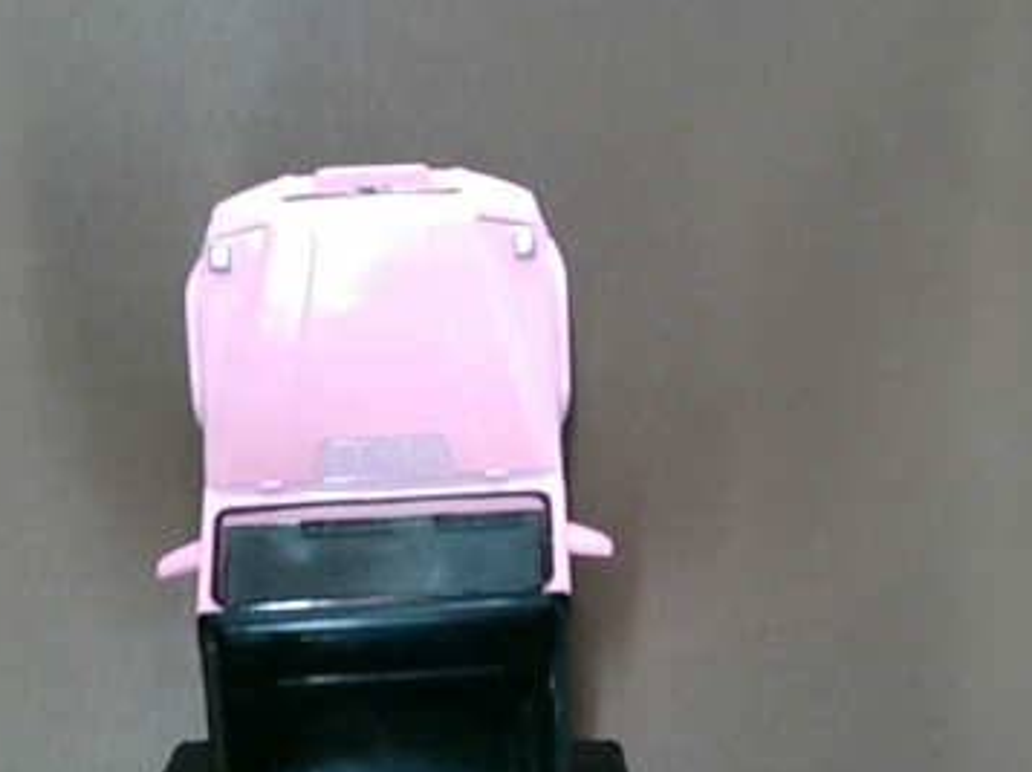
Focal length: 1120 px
Query: What does the pink hood measure across?
Result: Approximately 0.05 metres
